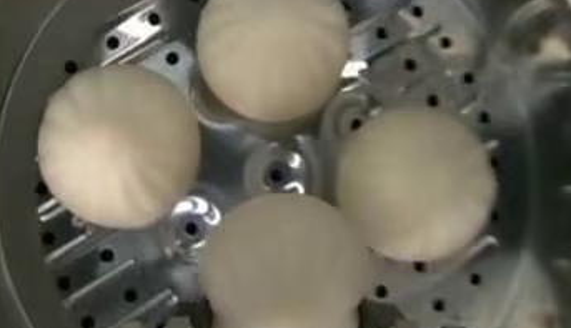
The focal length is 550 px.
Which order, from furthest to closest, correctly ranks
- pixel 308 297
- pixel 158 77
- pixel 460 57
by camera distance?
pixel 460 57 > pixel 158 77 > pixel 308 297

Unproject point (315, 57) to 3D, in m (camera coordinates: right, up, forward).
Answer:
(0.013, 0.049, 0.258)

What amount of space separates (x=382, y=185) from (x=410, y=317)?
0.078 meters

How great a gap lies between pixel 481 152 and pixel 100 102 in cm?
17.6

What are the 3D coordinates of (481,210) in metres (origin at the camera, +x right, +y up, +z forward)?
(0.092, -0.022, 0.263)

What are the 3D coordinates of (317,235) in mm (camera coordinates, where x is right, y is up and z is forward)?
(13, -30, 231)

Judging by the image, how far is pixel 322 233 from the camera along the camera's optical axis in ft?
0.762

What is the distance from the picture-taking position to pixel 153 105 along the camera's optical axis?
24.3cm

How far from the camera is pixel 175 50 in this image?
0.288 meters

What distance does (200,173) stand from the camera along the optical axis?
282 millimetres

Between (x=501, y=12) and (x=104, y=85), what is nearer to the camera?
(x=104, y=85)

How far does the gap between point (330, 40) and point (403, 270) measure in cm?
12.4

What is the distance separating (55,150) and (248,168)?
9.6cm

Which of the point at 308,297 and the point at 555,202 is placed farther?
the point at 555,202

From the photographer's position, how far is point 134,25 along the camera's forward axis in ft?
0.939

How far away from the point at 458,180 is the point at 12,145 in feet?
0.707

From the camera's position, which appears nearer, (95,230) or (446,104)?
(95,230)

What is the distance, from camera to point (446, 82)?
0.307m

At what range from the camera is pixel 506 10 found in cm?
28.3

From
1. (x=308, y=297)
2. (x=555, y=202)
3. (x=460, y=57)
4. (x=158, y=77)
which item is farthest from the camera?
(x=460, y=57)

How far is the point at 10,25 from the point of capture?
0.824 ft

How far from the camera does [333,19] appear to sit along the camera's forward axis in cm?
26.1

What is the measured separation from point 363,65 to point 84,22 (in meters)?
0.148
